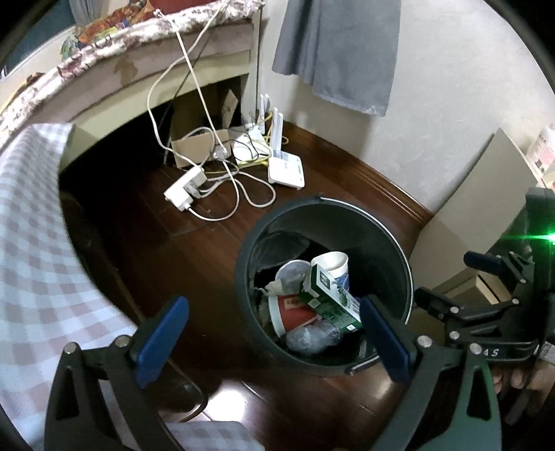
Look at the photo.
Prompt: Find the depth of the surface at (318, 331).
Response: Around 312 mm.

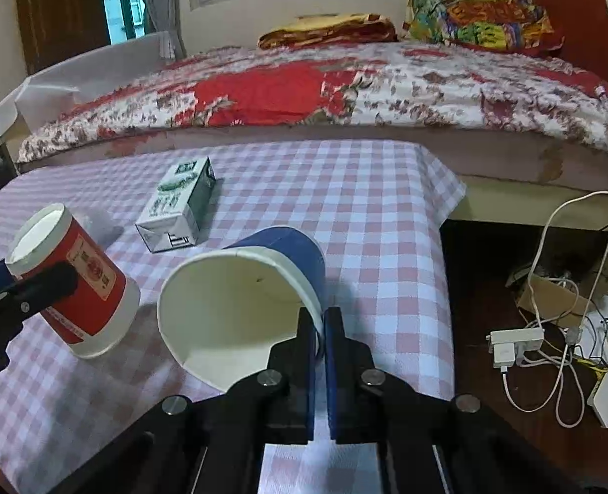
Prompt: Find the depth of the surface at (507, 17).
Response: Around 720 mm.

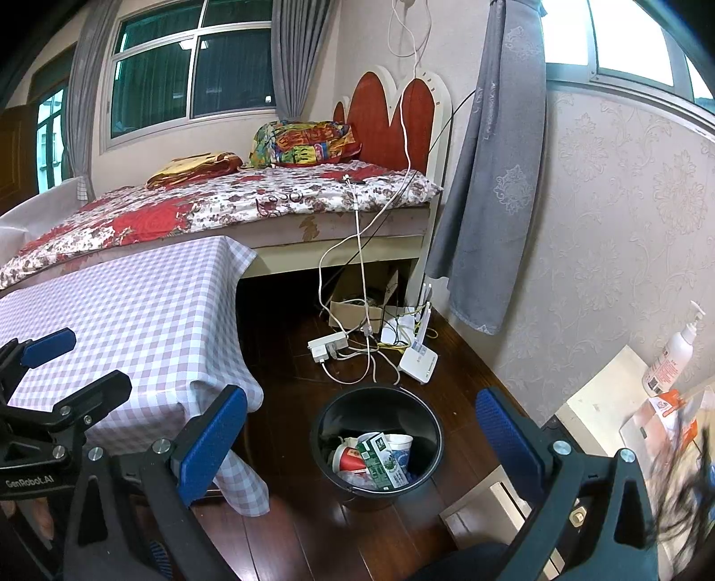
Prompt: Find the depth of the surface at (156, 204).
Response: Around 724 mm.

